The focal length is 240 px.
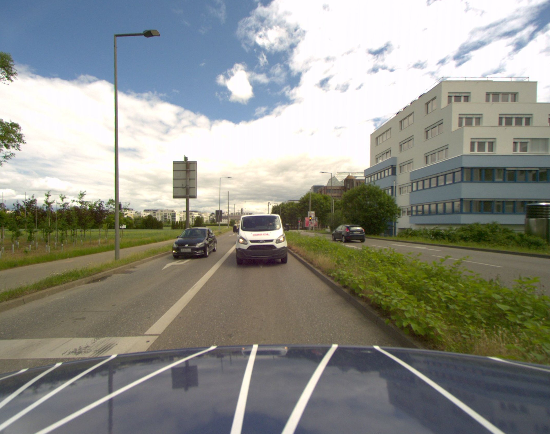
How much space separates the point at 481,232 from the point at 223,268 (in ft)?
74.5

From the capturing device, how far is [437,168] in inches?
1306

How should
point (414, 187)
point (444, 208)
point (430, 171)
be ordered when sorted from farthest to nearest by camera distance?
point (414, 187) → point (430, 171) → point (444, 208)

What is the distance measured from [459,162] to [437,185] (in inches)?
157

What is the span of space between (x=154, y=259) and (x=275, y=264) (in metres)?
5.64

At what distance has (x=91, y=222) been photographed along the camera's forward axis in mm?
24513

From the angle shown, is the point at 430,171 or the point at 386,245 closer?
the point at 386,245

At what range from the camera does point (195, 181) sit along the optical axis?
21.4m

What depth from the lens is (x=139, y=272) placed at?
8204 millimetres

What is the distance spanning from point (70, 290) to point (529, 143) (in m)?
45.1

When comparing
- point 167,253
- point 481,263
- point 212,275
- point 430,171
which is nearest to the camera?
point 212,275

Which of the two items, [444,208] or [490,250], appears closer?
[490,250]

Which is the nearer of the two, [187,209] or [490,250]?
[490,250]

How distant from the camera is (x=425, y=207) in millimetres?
38360

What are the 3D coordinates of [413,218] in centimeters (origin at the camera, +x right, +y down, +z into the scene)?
(2056, 33, 3752)

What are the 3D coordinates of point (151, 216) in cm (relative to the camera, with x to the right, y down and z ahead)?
(-4204, -11, 7579)

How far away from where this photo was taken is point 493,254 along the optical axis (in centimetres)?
1232

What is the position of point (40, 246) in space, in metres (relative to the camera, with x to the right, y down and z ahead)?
(-27.55, 3.41, 25.15)

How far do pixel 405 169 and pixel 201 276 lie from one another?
4492 centimetres

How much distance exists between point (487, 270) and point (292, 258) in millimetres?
6806

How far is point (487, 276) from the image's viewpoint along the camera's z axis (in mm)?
7467

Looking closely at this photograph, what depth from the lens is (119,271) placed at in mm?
7703

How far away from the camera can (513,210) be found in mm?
30001
